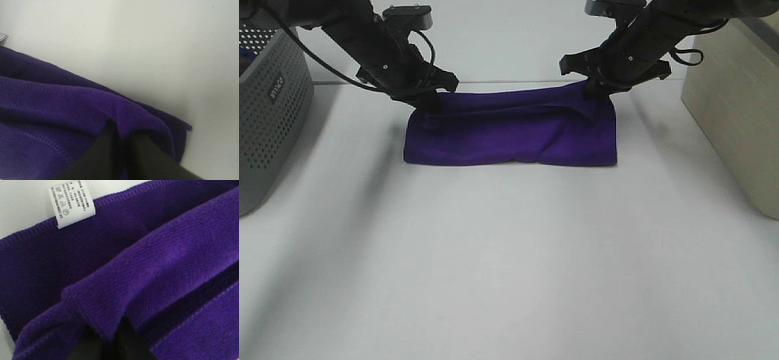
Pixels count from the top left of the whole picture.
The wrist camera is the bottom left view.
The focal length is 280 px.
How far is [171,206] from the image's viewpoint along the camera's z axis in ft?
0.671

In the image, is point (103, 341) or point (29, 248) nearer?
point (103, 341)

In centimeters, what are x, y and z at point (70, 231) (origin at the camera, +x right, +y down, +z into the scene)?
(-3.2, -2.5, 18.6)

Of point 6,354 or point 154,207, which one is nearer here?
point 6,354

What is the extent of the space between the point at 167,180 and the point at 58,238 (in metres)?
0.089

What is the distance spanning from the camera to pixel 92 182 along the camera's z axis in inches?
7.54

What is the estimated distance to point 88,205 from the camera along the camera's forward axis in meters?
0.187

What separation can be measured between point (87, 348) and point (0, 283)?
0.334 feet

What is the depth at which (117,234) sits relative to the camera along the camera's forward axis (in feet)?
0.632

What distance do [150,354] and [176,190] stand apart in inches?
5.84

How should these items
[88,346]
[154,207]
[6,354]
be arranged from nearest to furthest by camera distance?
[88,346] → [6,354] → [154,207]

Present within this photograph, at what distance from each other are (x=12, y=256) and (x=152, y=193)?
10.4cm

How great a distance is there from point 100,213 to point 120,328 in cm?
10.7

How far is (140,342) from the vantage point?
0.097 metres

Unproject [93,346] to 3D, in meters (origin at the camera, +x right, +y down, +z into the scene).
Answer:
(-0.008, 0.024, 0.092)

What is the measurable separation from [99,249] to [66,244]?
2.2 cm

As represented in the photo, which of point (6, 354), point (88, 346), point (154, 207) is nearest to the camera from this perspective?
point (88, 346)

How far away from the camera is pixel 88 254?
185mm

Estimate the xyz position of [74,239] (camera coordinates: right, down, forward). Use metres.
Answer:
(-0.030, -0.020, 0.186)

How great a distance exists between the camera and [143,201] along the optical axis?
0.660 ft

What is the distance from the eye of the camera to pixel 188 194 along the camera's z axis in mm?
209

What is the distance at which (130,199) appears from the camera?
199mm
